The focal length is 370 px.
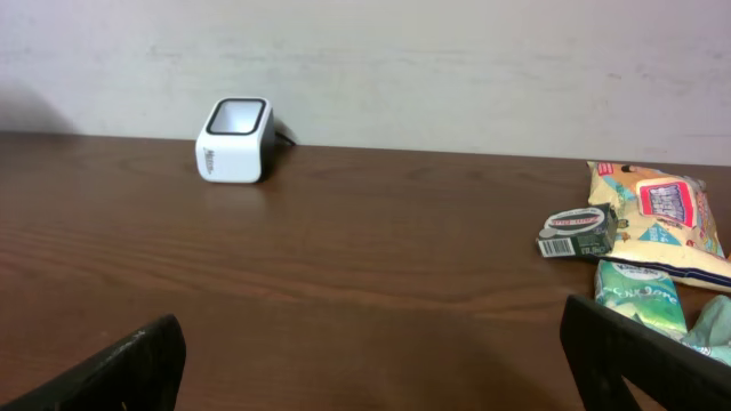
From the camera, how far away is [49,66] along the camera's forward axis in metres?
0.60

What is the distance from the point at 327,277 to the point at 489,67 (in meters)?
0.38

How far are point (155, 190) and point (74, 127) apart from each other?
315 mm

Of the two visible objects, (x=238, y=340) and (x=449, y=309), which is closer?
(x=238, y=340)

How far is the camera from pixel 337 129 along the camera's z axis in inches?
23.42

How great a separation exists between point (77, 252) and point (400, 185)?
1.229 ft

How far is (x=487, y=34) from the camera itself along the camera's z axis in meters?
0.50

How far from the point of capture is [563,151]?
566 mm

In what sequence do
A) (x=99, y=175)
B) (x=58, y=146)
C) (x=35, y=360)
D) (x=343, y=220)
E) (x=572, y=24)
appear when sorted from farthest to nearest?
(x=58, y=146) → (x=99, y=175) → (x=572, y=24) → (x=343, y=220) → (x=35, y=360)

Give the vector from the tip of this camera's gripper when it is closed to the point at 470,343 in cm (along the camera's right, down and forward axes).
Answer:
(8.5, 7.4, 19.4)

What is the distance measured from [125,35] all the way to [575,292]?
0.69 m

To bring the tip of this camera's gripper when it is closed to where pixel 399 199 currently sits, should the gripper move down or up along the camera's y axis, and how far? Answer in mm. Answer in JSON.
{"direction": "up", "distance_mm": 41}

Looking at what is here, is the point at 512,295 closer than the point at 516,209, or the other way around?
the point at 512,295

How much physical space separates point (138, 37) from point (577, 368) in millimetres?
681

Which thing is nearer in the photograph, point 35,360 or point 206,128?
point 35,360

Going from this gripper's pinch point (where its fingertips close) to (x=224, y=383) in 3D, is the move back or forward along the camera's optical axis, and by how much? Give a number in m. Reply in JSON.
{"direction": "forward", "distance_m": 0.165}

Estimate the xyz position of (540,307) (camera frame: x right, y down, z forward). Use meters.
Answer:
(0.155, 0.090, 0.320)

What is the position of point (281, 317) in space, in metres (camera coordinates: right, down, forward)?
(-0.068, 0.096, 0.310)

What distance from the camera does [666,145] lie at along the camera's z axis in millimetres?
541

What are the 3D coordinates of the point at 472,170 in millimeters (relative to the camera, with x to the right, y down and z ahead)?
(161, -48, 541)

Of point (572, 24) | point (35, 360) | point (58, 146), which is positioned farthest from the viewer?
point (58, 146)

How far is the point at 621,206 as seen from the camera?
0.40 meters

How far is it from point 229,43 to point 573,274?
1.775 ft

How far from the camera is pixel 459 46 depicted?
0.51 metres

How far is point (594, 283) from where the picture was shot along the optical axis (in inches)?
13.45

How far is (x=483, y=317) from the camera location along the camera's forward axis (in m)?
0.31

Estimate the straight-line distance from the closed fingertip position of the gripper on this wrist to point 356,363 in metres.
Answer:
0.20
